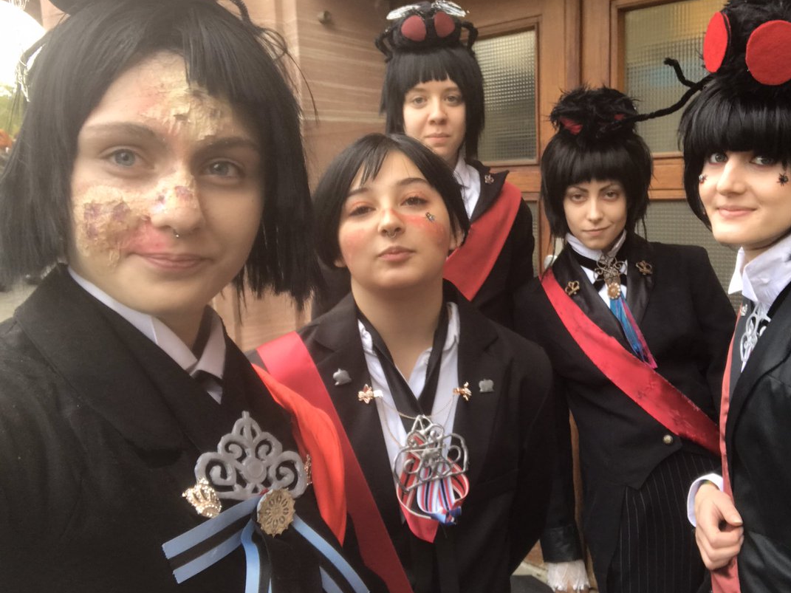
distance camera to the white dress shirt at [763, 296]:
1.07 m
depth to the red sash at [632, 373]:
1.37 m
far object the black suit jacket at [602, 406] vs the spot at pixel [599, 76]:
the spot at pixel [599, 76]
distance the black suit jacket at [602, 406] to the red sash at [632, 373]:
0.09 m
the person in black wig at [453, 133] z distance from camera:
1.59 m
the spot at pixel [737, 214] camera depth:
1.04 m
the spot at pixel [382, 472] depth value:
1.12 m
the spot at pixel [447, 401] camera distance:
1.18 m
